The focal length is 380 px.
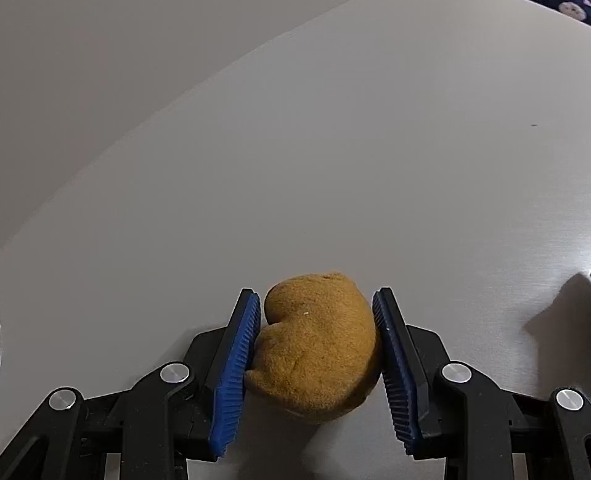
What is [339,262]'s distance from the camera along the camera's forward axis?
149 mm

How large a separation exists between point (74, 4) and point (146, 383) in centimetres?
17.5

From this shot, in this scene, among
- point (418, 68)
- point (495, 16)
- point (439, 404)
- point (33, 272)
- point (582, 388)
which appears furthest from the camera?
point (495, 16)

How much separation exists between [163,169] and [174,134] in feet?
0.094

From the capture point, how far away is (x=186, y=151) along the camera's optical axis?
0.195m

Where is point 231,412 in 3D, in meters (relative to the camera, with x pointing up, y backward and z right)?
(-0.039, -0.080, -0.015)

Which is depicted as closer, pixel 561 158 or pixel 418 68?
pixel 561 158

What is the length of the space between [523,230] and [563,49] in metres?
0.244

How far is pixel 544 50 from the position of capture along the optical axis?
0.811 feet

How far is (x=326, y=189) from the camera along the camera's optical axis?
17.2 centimetres

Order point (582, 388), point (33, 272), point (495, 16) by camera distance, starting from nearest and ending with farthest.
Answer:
1. point (582, 388)
2. point (33, 272)
3. point (495, 16)

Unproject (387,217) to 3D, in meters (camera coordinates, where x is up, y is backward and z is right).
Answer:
(0.010, -0.160, 0.040)

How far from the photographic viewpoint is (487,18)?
0.284 meters

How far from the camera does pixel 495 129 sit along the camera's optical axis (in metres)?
0.189

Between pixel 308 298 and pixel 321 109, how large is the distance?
13.8 centimetres

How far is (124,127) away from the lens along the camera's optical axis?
205 millimetres

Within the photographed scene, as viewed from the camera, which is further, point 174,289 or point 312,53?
point 312,53

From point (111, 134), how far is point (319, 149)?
4.83 inches

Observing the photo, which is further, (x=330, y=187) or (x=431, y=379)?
(x=330, y=187)

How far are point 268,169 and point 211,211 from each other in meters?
0.035

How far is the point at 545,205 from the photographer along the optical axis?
0.156 metres

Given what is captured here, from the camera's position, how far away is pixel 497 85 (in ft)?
0.707

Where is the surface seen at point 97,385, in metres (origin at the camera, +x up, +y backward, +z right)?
(-0.057, -0.125, -0.077)
